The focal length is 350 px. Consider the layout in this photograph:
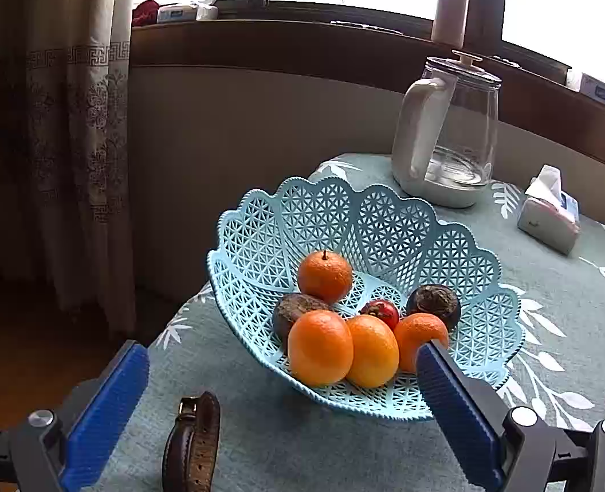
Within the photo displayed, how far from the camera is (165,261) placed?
105.7cm

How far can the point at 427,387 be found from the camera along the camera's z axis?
0.104 m

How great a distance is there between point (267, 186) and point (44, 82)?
672 mm

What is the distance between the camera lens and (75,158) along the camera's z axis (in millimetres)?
782

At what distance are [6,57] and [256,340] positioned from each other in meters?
1.227

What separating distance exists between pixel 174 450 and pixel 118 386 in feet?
0.248

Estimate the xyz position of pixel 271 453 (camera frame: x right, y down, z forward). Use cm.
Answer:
(-1.4, 10.5, 15.7)

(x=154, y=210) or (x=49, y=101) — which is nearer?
(x=49, y=101)

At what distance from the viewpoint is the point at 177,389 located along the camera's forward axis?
0.593ft

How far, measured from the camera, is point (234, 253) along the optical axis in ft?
0.756

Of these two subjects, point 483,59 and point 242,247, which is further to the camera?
point 483,59

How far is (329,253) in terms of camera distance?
0.250 meters

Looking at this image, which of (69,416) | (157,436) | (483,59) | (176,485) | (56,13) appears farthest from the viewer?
(56,13)

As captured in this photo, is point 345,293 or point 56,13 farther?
point 56,13

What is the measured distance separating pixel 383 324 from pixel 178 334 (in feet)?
0.430

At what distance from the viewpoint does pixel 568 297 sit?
30.7 centimetres

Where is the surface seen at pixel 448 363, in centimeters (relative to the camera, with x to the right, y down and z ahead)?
(4.4, 3.5, 9.5)

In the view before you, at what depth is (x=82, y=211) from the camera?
847 millimetres

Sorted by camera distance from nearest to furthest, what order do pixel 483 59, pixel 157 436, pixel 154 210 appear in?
pixel 157 436, pixel 483 59, pixel 154 210

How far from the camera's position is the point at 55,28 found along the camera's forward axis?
61.3 cm

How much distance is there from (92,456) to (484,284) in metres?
0.271

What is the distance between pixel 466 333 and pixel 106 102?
0.845m

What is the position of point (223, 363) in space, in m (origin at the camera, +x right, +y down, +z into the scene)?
(-0.047, 0.071, 0.201)
